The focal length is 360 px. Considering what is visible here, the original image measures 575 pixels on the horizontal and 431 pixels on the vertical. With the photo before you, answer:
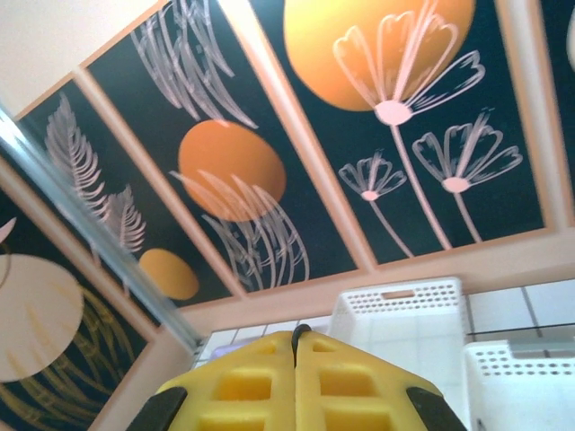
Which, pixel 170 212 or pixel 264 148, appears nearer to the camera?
pixel 264 148

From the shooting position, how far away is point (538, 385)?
519mm

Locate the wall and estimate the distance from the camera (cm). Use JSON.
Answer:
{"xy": [269, 117], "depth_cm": 63.1}

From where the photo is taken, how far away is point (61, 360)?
76.9 centimetres

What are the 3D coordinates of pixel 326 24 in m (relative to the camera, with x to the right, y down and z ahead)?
(0.059, -0.291, 0.527)

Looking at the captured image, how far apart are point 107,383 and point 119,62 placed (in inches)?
28.22

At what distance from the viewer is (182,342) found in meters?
1.056

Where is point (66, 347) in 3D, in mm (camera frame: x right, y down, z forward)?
(-493, 287, 783)

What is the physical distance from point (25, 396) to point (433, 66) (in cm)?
95.1

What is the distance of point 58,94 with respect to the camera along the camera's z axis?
2.352 feet

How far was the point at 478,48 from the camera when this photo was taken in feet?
1.625

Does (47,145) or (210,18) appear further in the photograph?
(47,145)

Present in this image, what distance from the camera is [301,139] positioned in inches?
25.23

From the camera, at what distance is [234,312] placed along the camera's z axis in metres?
0.973

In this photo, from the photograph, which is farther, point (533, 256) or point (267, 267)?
point (267, 267)

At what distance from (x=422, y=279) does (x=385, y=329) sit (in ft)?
0.428

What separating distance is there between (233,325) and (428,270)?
0.560 meters

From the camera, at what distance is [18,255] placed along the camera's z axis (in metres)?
0.751
